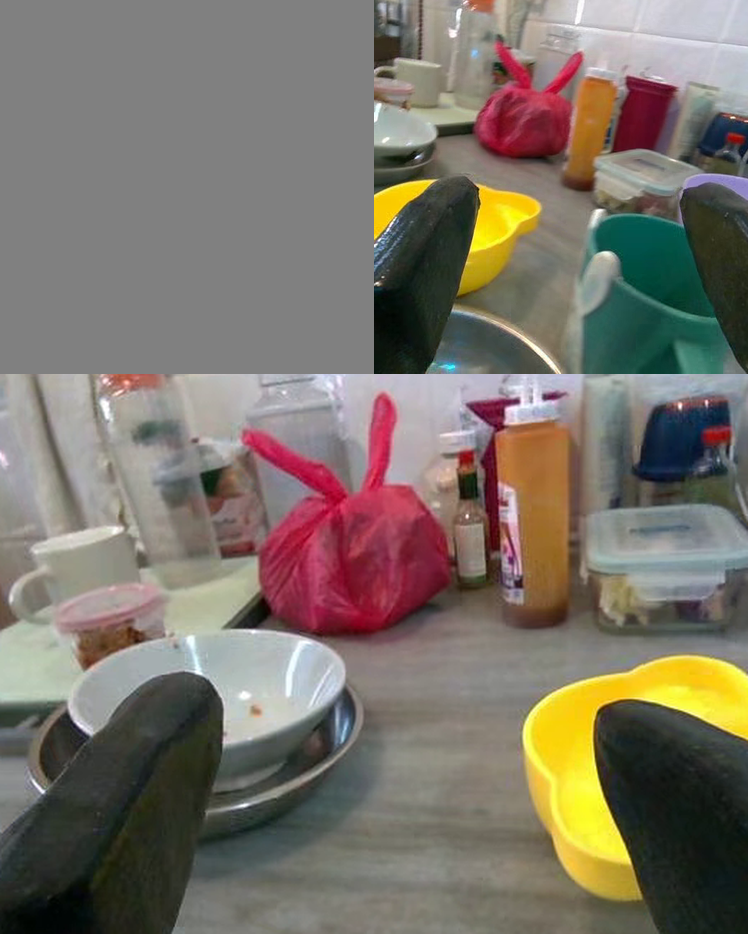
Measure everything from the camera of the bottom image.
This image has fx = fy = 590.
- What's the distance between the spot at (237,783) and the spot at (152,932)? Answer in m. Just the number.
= 0.223
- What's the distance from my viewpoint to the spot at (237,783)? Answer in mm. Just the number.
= 288
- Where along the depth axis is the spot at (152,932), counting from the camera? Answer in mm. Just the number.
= 71
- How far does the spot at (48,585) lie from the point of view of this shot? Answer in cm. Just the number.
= 53.9
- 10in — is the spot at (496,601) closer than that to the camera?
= no
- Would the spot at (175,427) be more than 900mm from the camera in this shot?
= no
